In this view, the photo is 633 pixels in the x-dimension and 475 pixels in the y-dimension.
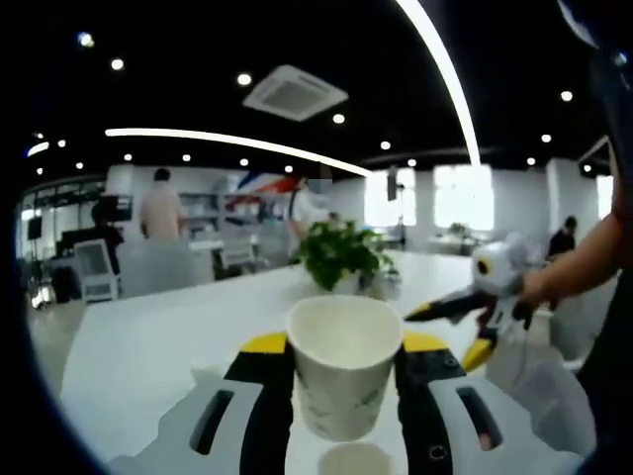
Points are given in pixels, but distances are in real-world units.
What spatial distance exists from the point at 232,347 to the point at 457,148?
494.8 centimetres

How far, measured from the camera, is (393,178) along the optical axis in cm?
200.4

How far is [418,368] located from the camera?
0.066 meters

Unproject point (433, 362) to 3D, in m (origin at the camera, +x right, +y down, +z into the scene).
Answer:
(0.038, 0.047, 0.067)

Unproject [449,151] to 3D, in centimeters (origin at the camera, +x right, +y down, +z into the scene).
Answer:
(249.1, -202.9, 388.3)

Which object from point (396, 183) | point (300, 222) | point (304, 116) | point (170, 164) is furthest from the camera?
point (170, 164)

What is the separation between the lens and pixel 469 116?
80.19 inches

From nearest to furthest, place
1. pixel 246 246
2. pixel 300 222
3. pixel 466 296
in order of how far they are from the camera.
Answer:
1. pixel 466 296
2. pixel 300 222
3. pixel 246 246

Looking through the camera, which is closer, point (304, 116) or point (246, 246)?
point (304, 116)

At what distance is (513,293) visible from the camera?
218 mm

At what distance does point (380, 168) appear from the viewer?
6.053 metres

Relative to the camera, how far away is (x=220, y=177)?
4613 mm

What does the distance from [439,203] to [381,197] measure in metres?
1.782

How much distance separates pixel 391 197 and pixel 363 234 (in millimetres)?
1492

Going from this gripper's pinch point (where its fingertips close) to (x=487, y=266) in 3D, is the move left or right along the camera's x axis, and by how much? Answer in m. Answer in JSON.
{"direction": "right", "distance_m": 0.220}

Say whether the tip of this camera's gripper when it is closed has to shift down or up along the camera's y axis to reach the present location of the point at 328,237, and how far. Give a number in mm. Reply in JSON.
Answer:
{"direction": "up", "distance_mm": 74}

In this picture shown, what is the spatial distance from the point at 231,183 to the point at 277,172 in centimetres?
164.5

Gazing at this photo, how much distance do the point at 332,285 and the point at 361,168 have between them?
5.729 meters

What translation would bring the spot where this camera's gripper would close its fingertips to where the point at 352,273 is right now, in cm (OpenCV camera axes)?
(5.9, 6.3, 65.6)

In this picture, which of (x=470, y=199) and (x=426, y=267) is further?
(x=470, y=199)

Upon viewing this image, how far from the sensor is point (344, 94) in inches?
74.52

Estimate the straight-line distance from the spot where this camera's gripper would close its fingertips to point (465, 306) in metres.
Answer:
0.296

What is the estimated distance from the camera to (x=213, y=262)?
2.450 meters

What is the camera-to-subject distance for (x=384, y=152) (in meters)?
4.908

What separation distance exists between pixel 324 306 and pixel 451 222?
564.7 centimetres

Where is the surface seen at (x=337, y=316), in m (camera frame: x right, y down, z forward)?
(0.000, 0.040, 0.111)

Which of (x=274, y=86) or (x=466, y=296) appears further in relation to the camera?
(x=274, y=86)
